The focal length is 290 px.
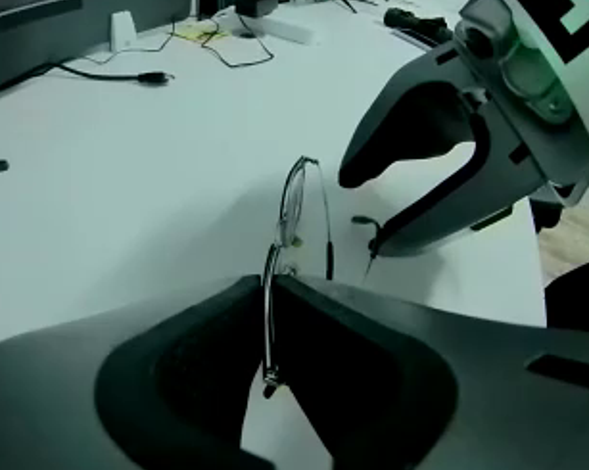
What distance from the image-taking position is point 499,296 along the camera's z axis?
220 millimetres

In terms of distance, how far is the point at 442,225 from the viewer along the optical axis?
14.7 cm

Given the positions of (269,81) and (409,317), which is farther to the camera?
(269,81)

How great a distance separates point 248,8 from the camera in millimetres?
416

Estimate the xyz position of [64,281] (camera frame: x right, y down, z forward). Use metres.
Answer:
(-0.145, 0.039, 0.161)

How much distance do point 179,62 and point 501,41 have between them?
15.66 inches

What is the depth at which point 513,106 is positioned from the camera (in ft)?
0.39

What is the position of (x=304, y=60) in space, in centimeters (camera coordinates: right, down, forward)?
(2.1, -28.4, 41.7)

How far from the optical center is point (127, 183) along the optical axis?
0.21 metres

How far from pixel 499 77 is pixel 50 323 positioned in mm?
286

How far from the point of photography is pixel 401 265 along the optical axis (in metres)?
0.22

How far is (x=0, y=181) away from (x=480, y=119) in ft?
1.16

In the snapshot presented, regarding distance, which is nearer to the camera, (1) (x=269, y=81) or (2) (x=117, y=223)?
(2) (x=117, y=223)

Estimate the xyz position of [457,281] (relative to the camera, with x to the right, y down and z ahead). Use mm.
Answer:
(126, 41, 223)

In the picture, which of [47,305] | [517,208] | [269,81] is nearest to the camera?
[47,305]

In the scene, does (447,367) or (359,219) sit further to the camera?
(359,219)

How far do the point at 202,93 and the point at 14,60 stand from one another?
0.850 ft

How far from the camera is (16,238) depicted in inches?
6.37

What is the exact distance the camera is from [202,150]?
0.25 metres

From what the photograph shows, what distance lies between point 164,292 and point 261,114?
21.9cm

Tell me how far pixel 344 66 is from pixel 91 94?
39.5cm

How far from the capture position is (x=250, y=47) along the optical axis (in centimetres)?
41.8

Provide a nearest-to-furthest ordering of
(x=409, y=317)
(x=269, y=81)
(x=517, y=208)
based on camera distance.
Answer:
(x=409, y=317)
(x=517, y=208)
(x=269, y=81)
